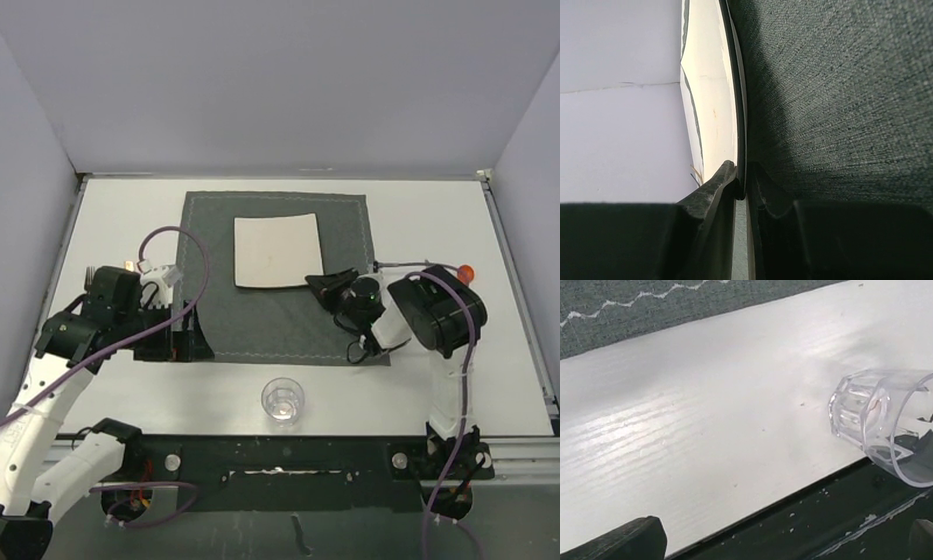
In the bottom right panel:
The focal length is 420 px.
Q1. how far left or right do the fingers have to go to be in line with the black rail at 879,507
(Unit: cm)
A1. Right 8.2 centimetres

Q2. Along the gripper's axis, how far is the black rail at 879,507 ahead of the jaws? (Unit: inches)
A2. ~6.2 inches

